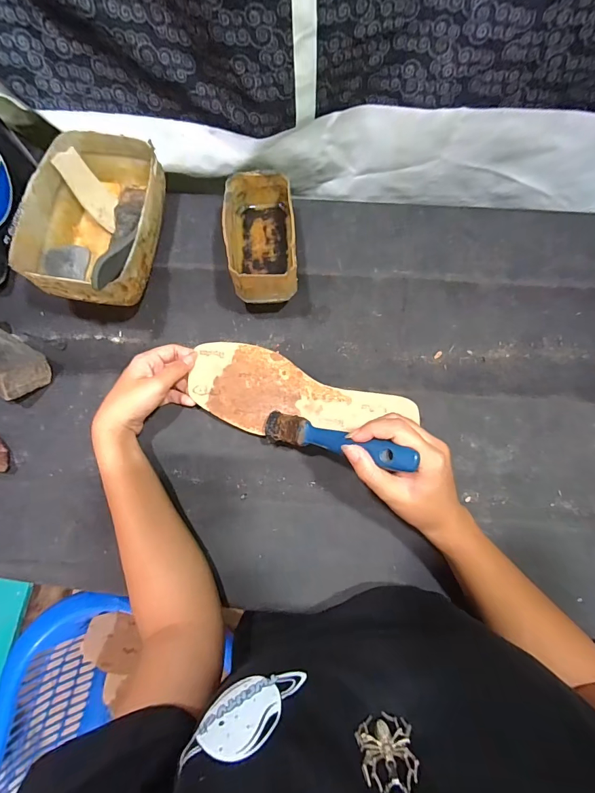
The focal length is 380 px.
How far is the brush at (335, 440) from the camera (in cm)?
33.4
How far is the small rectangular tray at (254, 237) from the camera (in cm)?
42.3
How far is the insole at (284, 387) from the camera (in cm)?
40.8
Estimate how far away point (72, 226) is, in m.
0.40
